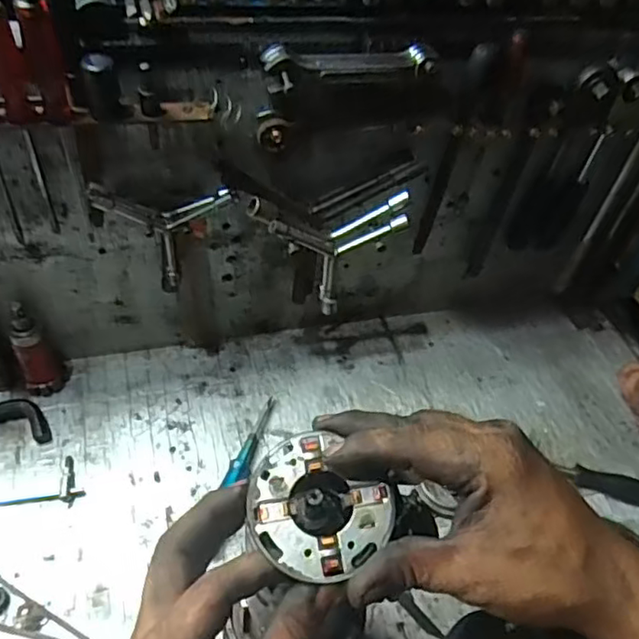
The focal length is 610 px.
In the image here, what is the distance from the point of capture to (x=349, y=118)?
589 mm

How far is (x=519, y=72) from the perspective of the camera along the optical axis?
1.860 ft

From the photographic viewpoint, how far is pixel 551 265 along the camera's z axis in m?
0.816

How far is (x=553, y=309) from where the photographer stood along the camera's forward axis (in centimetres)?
86.8

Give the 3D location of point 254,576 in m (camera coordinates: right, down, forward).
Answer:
(-0.032, 0.125, 0.297)

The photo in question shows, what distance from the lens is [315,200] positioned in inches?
25.35

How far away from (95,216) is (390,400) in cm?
39.8

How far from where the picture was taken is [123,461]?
670 mm

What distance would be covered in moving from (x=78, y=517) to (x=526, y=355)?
58.5 centimetres

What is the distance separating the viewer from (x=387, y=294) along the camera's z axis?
801 millimetres

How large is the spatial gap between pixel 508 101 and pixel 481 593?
471 millimetres

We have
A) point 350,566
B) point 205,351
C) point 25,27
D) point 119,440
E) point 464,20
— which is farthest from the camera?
point 205,351

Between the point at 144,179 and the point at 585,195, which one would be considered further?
the point at 585,195

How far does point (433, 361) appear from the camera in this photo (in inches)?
31.45

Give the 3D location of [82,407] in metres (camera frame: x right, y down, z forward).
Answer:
(-0.275, 0.102, 0.709)

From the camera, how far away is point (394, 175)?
2.038 feet

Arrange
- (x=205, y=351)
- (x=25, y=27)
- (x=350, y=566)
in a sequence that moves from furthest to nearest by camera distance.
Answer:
1. (x=205, y=351)
2. (x=25, y=27)
3. (x=350, y=566)

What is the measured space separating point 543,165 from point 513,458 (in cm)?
48.6

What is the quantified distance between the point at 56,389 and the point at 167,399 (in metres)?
0.129

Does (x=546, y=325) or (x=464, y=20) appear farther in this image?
(x=546, y=325)

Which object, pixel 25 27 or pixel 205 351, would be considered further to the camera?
pixel 205 351

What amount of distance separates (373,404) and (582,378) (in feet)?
0.946

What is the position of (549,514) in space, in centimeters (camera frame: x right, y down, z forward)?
(10.6, 9.0, 28.0)
